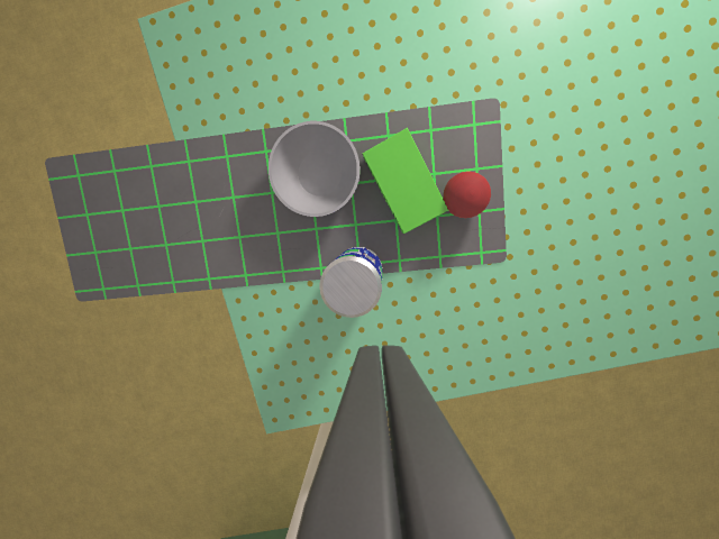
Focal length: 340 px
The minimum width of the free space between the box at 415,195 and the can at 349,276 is 2 in.
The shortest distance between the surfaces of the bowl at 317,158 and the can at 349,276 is 2 in.
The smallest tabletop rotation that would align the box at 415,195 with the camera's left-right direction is 62°.
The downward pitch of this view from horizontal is 80°.
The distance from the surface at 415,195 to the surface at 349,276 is 6 in.
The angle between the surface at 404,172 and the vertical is 90°.
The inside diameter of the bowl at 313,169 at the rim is 4 in.
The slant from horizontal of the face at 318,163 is 0°.
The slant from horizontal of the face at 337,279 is 0°.
